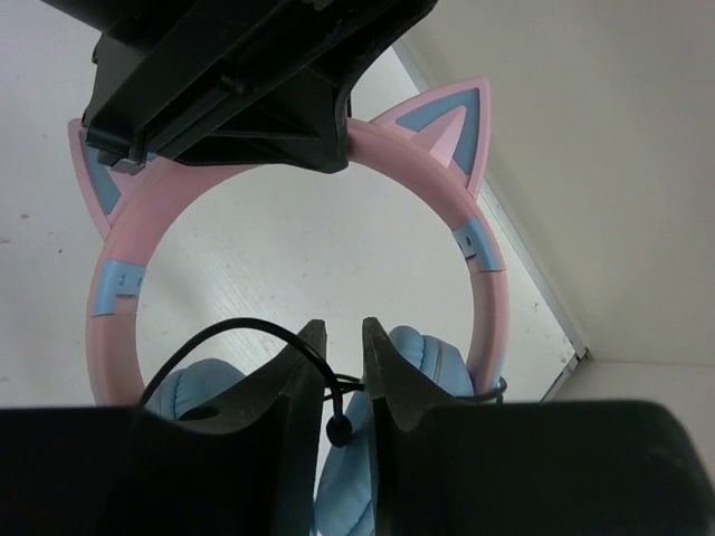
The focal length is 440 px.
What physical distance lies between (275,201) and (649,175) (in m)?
0.435

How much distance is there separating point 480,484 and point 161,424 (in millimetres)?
25

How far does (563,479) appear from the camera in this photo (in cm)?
3.0

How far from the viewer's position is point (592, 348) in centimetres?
73.3

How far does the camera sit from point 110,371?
17.7cm

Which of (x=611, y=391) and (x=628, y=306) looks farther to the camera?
(x=611, y=391)

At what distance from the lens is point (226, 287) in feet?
1.543

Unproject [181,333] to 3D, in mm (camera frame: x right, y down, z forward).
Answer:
(-180, 63, 445)

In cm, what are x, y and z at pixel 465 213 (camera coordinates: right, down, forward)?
(4.1, -2.2, 17.3)

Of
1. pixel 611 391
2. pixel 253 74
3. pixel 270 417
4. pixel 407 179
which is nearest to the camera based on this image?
pixel 270 417

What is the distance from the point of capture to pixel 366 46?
0.324 ft

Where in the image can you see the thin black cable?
(241, 323)

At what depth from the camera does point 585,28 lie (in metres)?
0.465

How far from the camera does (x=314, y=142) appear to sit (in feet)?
0.531

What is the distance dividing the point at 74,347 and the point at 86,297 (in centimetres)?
4.7

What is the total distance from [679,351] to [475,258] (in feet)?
2.015

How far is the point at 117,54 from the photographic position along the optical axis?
103mm

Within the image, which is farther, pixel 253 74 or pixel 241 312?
pixel 241 312
